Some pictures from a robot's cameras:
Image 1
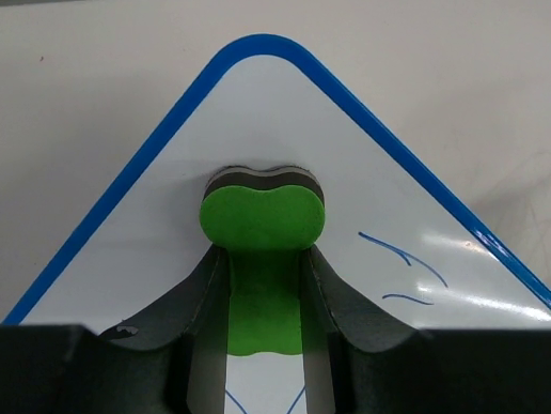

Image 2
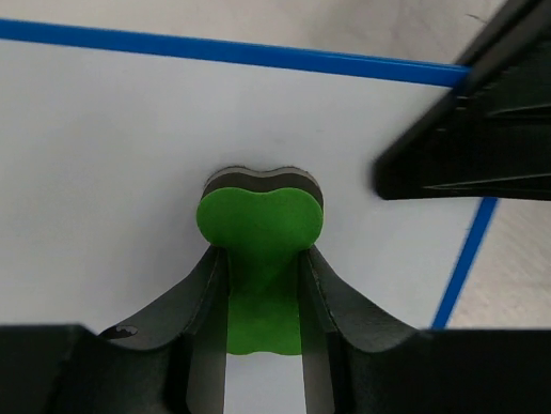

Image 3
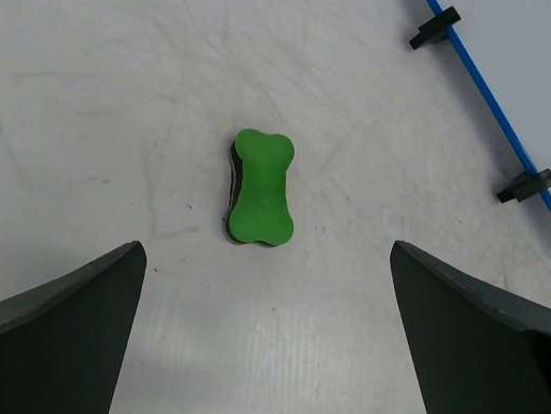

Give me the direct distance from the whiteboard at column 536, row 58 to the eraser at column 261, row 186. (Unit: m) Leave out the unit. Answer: 0.25
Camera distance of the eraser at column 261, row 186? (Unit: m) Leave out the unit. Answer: 0.25
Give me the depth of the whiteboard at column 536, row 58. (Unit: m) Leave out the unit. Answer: 0.33
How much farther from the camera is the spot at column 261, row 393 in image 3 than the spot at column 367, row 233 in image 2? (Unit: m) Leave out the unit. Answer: 0.10
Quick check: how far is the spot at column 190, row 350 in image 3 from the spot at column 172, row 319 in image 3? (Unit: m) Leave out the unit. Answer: 0.02
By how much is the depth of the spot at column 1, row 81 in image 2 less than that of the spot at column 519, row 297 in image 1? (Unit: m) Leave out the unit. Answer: 0.04
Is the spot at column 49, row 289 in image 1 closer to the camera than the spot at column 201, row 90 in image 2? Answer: no
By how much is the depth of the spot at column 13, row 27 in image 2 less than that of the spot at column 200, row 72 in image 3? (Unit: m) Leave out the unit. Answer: 0.16
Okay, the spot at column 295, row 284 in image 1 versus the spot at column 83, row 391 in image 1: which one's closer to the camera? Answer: spot at column 83, row 391 in image 1
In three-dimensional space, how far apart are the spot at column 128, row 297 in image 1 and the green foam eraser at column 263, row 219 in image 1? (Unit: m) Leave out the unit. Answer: 0.07
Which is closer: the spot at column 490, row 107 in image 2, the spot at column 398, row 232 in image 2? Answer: spot at column 490, row 107 in image 2
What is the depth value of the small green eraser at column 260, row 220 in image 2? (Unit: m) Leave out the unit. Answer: 0.13
